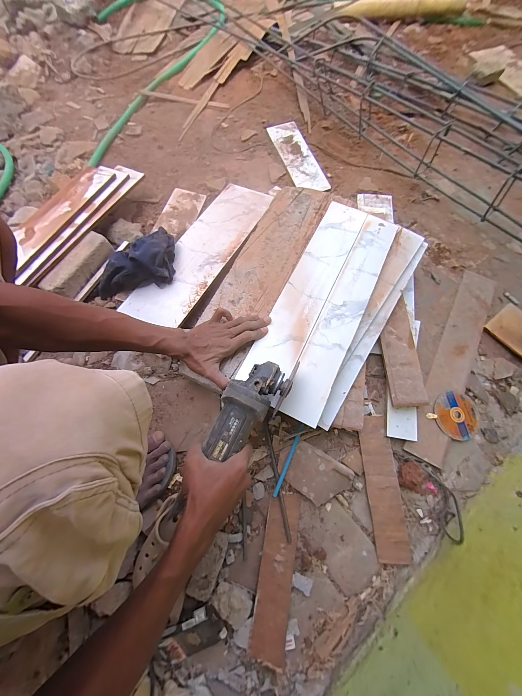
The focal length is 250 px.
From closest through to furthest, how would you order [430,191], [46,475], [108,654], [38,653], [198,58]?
[46,475]
[108,654]
[38,653]
[430,191]
[198,58]

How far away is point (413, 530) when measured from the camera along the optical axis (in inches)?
19.25

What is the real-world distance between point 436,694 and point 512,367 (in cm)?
58.7

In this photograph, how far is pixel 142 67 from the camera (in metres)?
0.927

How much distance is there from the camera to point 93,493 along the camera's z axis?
0.516 ft

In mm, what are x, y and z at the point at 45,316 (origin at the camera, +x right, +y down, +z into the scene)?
(-252, -37, 294)

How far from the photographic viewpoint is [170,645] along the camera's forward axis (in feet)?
1.310

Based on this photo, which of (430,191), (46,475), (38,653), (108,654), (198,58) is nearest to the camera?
(46,475)

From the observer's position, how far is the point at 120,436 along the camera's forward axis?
185mm

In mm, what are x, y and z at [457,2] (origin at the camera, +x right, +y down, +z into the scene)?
(747, -1315, 961)

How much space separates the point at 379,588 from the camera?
45.5cm

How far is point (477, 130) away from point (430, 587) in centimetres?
124.3

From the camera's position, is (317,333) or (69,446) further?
(317,333)

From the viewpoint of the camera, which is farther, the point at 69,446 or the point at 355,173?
the point at 355,173

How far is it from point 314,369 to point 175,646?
1.652 ft

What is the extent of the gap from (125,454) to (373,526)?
509mm

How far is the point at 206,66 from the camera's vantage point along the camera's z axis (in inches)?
33.67

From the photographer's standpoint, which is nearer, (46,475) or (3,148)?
(46,475)

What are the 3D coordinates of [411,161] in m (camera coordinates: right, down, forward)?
(0.467, -0.579, 0.785)

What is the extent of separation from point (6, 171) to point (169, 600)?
3.820 ft

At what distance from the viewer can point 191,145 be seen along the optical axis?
2.610 feet

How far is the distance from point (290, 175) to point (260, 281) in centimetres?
44.4

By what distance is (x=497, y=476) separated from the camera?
0.478 meters
